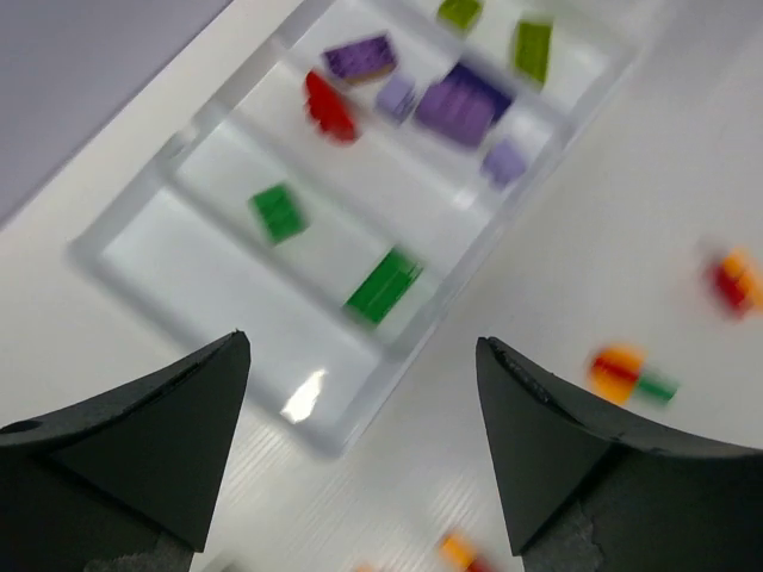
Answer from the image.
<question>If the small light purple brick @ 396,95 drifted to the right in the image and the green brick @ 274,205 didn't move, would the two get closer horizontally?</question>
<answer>no</answer>
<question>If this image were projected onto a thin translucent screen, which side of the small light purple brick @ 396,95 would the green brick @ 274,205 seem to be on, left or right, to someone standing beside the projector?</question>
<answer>left</answer>
